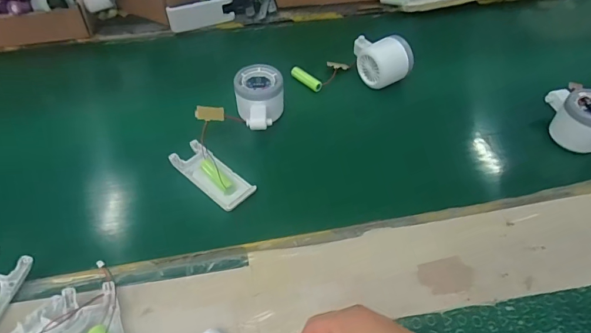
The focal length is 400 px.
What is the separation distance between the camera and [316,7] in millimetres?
687

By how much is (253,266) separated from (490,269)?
8.37 inches

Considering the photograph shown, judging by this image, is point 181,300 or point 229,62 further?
point 229,62

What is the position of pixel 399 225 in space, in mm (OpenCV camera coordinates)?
(103, 58, 393)

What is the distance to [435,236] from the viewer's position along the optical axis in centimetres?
37.6

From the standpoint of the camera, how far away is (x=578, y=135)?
0.46 meters

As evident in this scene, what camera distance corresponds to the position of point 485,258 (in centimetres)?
36.2

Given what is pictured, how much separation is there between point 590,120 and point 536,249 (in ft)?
0.59

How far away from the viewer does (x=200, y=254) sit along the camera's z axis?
37.2 centimetres

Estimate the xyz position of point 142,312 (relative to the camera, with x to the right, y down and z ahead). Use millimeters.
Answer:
(-127, 121, 330)

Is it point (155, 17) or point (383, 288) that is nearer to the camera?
point (383, 288)

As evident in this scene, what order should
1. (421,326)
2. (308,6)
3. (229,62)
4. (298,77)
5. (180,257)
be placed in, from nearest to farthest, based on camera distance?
1. (421,326)
2. (180,257)
3. (298,77)
4. (308,6)
5. (229,62)

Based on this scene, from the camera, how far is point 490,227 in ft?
1.27

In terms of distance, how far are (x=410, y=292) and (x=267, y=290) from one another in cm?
12.3

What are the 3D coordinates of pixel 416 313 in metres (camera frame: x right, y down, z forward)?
(0.100, 0.122, 0.329)

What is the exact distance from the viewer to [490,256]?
36.4 cm

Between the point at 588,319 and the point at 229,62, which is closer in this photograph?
the point at 588,319

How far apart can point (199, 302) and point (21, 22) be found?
0.52 m

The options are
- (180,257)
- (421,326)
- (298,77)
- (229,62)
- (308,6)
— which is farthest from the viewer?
(229,62)

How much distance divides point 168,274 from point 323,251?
0.14m

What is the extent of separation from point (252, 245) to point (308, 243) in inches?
2.08

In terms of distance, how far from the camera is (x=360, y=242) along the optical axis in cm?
37.5

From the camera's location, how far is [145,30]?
0.65 m
